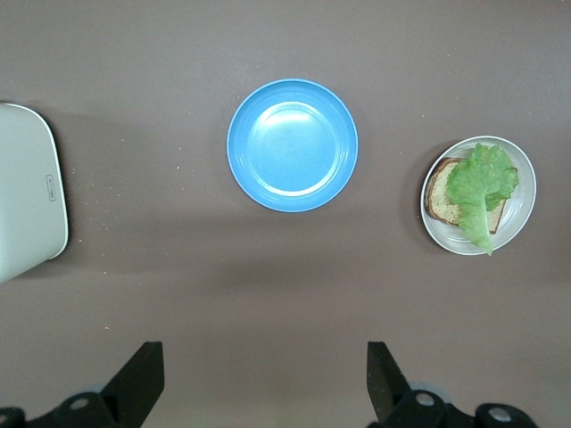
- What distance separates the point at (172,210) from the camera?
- about 55.4 cm
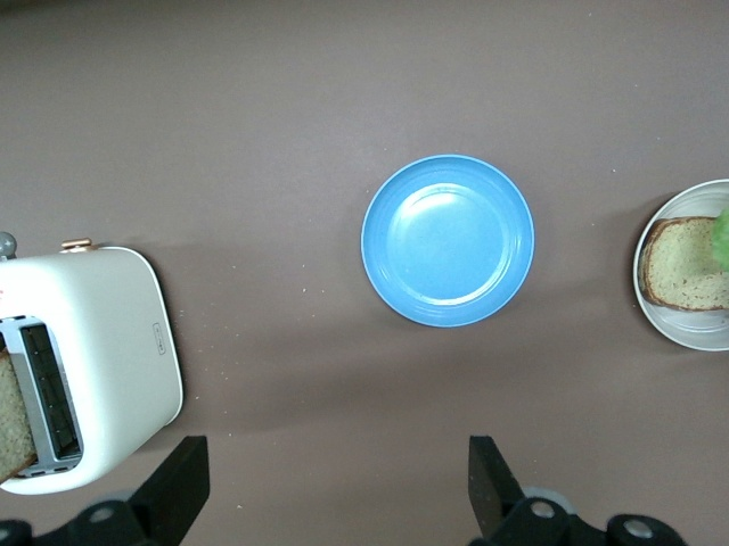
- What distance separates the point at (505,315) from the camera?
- about 54.3 cm
